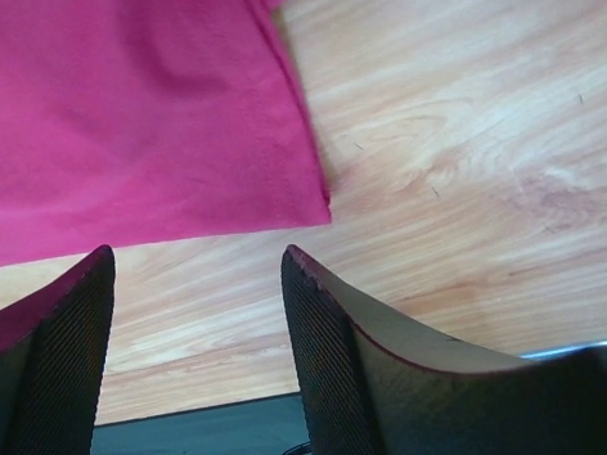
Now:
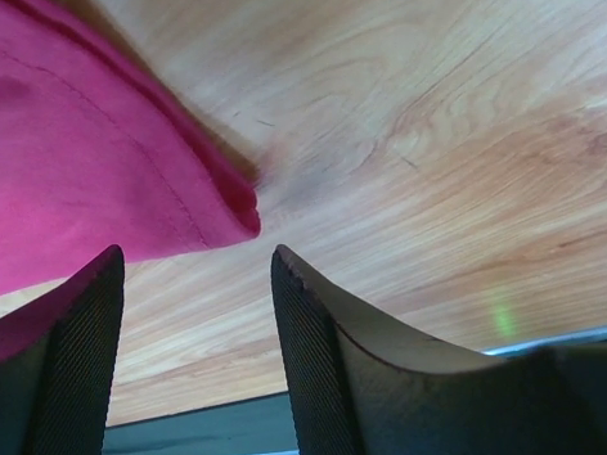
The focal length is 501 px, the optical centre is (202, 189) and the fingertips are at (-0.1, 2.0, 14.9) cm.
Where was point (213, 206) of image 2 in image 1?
[312, 194]
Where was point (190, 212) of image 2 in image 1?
[293, 196]
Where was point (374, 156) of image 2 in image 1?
[416, 182]
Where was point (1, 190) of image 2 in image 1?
[148, 160]
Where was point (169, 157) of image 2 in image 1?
[294, 154]
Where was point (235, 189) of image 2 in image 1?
[324, 187]
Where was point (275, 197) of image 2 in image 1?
[342, 201]
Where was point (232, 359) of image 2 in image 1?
[232, 354]
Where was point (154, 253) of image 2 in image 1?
[248, 227]
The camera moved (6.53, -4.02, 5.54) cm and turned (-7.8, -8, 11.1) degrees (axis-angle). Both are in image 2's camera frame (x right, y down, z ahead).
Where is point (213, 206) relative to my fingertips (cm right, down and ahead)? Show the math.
In image 1: (312, 194)
Lens distortion: small
With the camera's turn undone = (312, 194) rotated by (7.8, 8, -11.1) degrees = (382, 95)
Shift in x = 382 - 213 = 169 px
Pixels from centre = 382 - 202 = 180 px
Depth = (focal length · move right - pixels from centre · move ahead) / shift = (501 · 6.53 - 180 · 5.54) / 169 = (3271.53 - 997.2) / 169 = 2274.33 / 169 = 13.5 cm
Right of the camera = (x - centre x) · depth / focal length = (213 - 202) · 13.5 / 501 = 0.3 cm
Down from the camera = (y - centre y) · depth / focal length = (206 - 189) · 13.5 / 501 = 0.5 cm
Offset = (right, down, depth) - fingertips = (0.3, 0.5, 13.5) - (-0.1, 2.0, 14.9) = (0.4, -1.5, -1.4) cm
Between the fingers? no
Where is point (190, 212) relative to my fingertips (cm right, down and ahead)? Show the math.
In image 1: (293, 196)
Lens distortion: small
With the camera's turn undone = (293, 196) rotated by (7.8, 8, -11.1) degrees = (361, 101)
Shift in x = 361 - 190 = 171 px
Pixels from centre = 361 - 202 = 159 px
Depth = (focal length · move right - pixels from centre · move ahead) / shift = (501 · 6.53 - 159 · 5.54) / 171 = (3271.53 - 880.86) / 171 = 2390.67 / 171 = 14.0 cm
Right of the camera = (x - centre x) · depth / focal length = (190 - 202) · 14.0 / 501 = -0.3 cm
Down from the camera = (y - centre y) · depth / focal length = (212 - 189) · 14.0 / 501 = 0.6 cm
Offset = (right, down, depth) - fingertips = (-0.3, 0.6, 14.0) - (-0.1, 2.0, 14.9) = (-0.2, -1.4, -0.9) cm
Between the fingers? maybe
